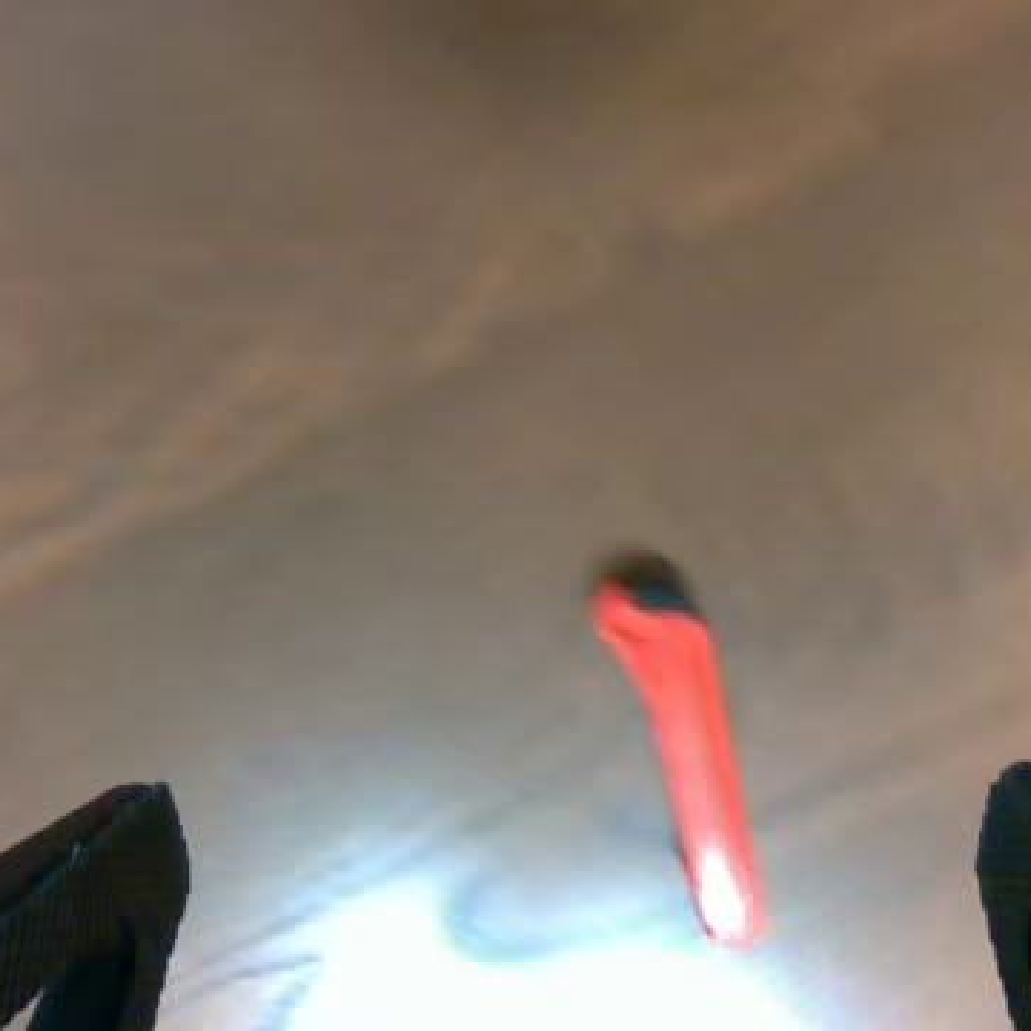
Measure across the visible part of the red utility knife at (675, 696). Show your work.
Real size ≈ 15.3 cm
Endpoints: (630, 568), (761, 934)
Size in pixels = sqrt((761 - 630)^2 + (934 - 568)^2) = 389 px
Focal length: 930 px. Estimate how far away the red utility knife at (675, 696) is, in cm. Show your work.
Depth = focal length * real size / size in pixels = 930 * 15.3 / 389 = 36.6 cm
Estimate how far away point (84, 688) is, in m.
0.35
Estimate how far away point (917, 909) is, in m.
0.37
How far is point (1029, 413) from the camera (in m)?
0.38
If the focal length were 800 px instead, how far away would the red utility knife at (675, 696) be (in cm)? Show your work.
Depth = focal length * real size / size in pixels = 800 * 15.3 / 389 = 31.5 cm
